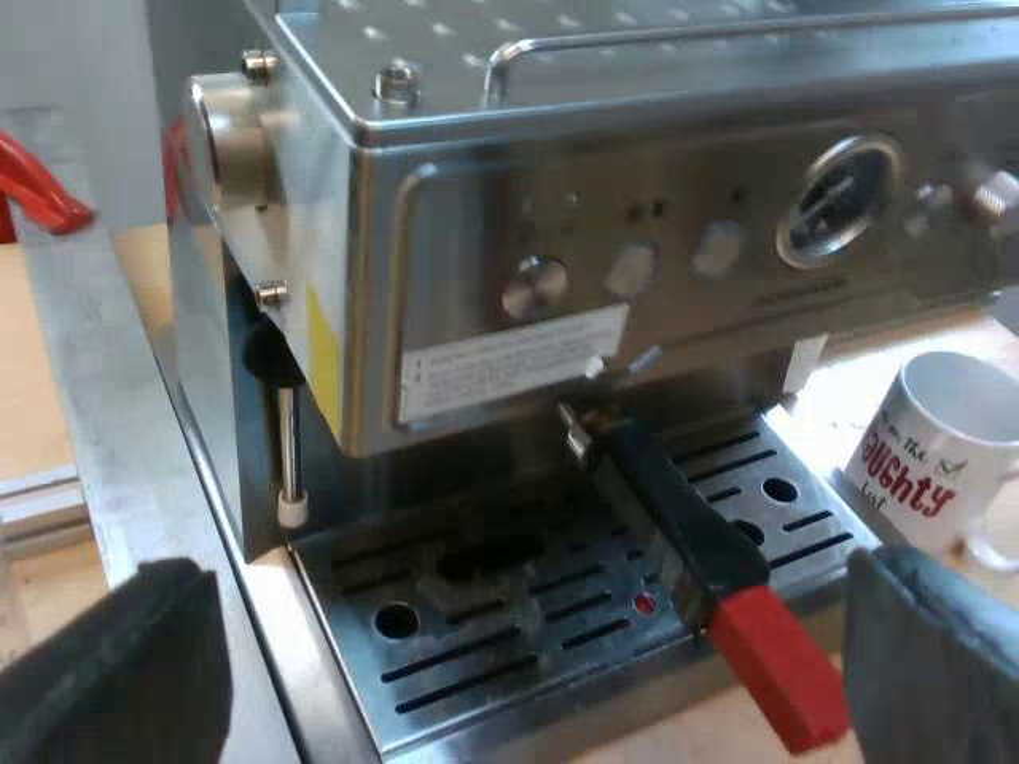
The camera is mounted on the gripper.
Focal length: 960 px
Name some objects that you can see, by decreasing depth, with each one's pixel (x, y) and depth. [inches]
red clamp: [24, 180]; 23.9 in
white mug: [941, 444]; 20.6 in
metal bar: [64, 475]; 19.3 in
metal bar: [147, 500]; 18.1 in
metal bar: [292, 487]; 16.2 in
black and red portafilter: [717, 578]; 11.3 in
metal bar: [495, 80]; 9.0 in
silver espresso machine: [405, 234]; 8.8 in

